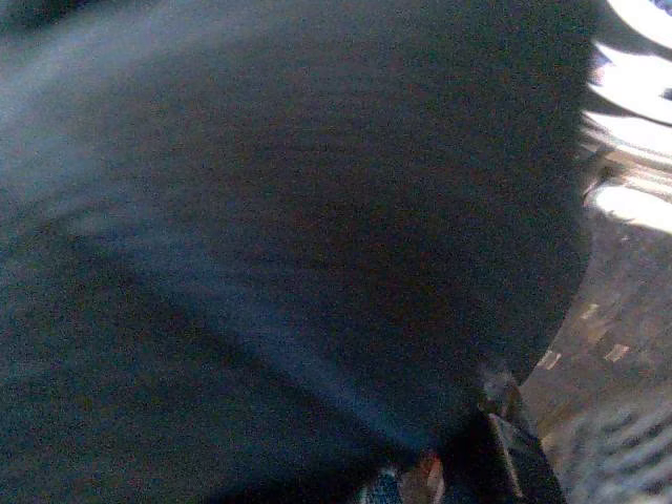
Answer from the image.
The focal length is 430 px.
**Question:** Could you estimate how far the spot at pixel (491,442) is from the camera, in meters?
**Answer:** 0.062 m.

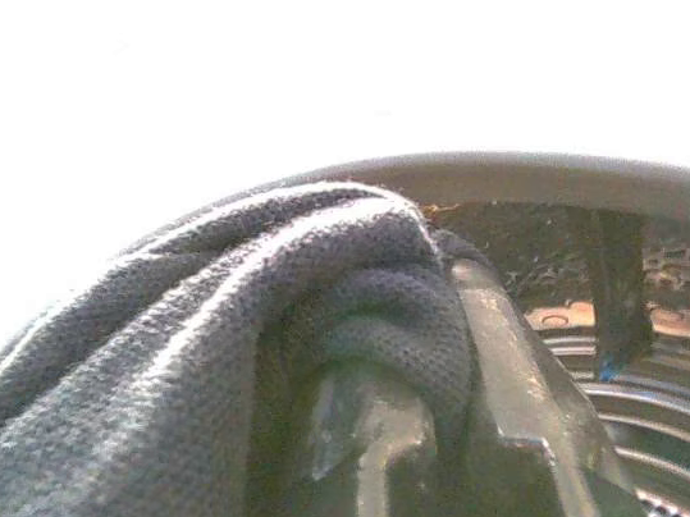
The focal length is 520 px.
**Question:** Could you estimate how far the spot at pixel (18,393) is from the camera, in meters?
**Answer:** 0.060 m.

